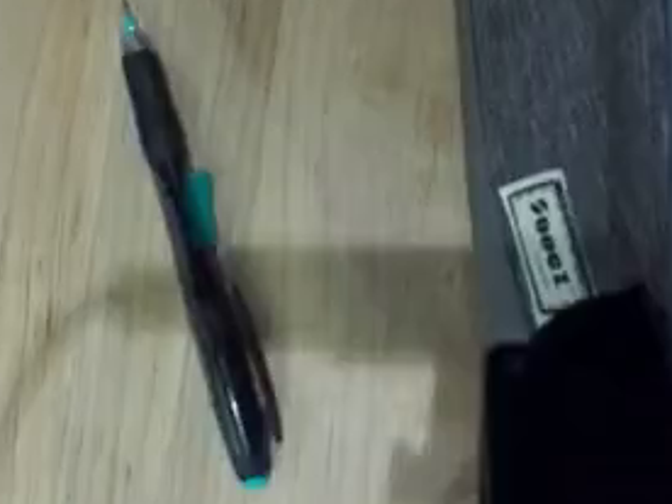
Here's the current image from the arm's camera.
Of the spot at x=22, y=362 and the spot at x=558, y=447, the spot at x=558, y=447 is higher.
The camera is 262 mm above the table.
